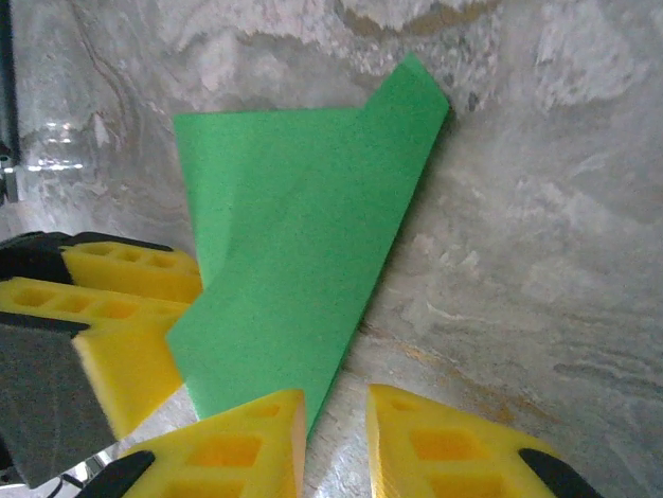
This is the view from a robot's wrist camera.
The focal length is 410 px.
[INFO] point (99, 227) depth estimate (cm): 27.5
[INFO] estimated depth of point (36, 305) (cm): 12.4
[INFO] 3D dist point (393, 270) to the paper near (299, 261) (cm): 2.6
[INFO] estimated depth of point (166, 146) (cm): 17.5
[INFO] point (39, 296)–point (99, 227) distance (cm): 16.7
